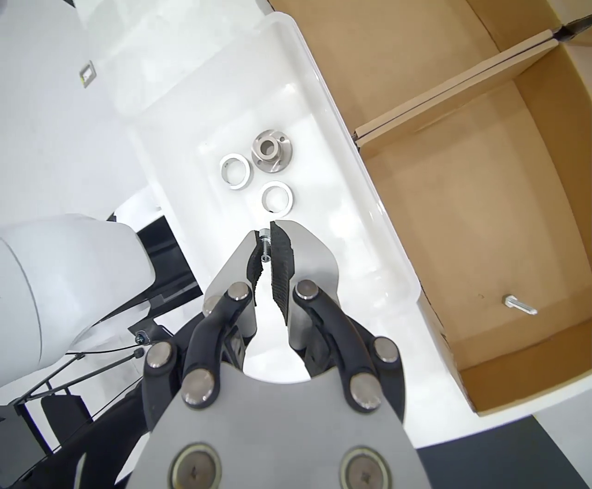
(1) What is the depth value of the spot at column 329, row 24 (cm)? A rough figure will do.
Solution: 26 cm
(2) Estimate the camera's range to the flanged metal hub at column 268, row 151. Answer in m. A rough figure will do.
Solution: 0.29 m
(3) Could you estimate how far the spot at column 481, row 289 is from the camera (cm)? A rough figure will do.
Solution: 25 cm
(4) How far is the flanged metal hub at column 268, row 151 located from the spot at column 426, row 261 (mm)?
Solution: 247 mm
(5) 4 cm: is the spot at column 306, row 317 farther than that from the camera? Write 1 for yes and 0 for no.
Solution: 1
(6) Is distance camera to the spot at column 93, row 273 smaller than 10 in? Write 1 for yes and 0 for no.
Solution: 0
